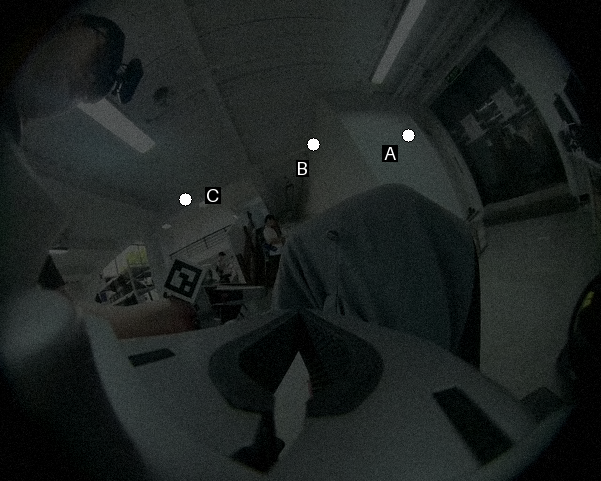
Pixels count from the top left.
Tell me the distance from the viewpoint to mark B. 2.39 m.
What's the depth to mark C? 2.24 m.
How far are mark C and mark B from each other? 2.68 m.
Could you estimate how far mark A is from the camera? 1.48 m.
